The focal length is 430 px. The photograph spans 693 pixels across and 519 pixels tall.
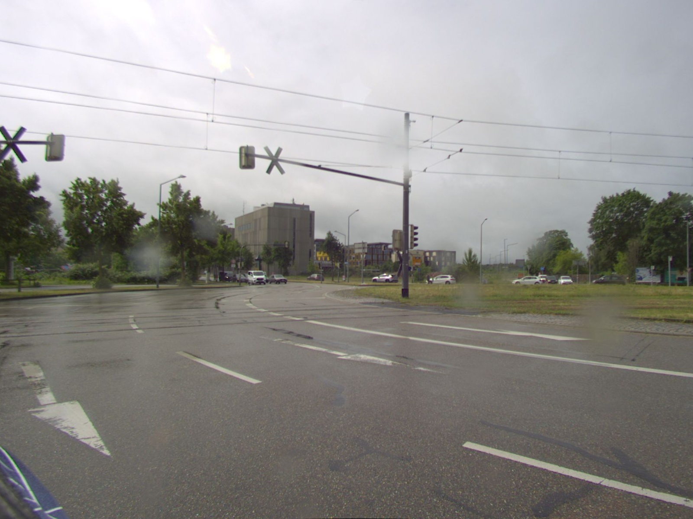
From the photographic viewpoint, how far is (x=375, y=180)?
19.9 metres

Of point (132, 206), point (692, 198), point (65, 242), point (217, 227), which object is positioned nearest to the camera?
point (132, 206)

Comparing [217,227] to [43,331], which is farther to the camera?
[217,227]

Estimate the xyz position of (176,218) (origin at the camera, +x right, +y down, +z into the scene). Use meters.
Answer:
(-16.87, -3.98, 43.73)

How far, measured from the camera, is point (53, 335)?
10432 millimetres

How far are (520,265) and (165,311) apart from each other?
223ft

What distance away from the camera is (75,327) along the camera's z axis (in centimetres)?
1197

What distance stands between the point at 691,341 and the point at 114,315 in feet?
53.6

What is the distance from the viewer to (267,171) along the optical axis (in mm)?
18347

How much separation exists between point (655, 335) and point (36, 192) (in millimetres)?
30287

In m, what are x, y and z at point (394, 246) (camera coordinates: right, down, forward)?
(2.31, -0.60, 20.56)

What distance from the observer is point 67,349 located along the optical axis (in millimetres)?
8255

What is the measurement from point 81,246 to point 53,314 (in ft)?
67.6

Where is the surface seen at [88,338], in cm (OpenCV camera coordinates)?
(-574, 172, 983)

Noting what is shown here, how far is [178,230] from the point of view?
4579cm

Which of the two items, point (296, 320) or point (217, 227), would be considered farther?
point (217, 227)

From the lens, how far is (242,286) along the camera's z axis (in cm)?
6233

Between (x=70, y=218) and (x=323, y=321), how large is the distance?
2962 cm

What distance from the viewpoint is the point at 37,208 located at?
1019 inches

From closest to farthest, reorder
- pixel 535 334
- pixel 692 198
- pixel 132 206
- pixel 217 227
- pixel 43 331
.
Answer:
pixel 535 334 → pixel 43 331 → pixel 132 206 → pixel 217 227 → pixel 692 198

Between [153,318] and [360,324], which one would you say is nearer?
[360,324]

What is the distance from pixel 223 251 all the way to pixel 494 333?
66118 mm

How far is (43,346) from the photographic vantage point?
29.0 feet
